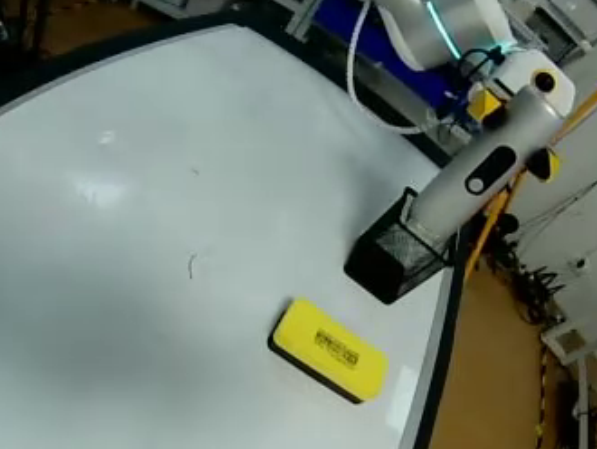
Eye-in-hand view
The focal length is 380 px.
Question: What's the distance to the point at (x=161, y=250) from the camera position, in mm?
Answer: Looks like 330 millimetres.

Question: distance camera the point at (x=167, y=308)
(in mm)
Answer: It's about 298 millimetres away.

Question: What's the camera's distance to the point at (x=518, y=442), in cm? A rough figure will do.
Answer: The camera is 148 centimetres from the point at (x=518, y=442).

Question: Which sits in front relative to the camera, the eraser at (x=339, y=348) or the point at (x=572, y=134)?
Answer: Going with the eraser at (x=339, y=348).

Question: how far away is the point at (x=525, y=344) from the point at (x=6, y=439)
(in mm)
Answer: It's about 2517 millimetres.

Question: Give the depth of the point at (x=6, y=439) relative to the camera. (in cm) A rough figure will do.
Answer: 17 centimetres.

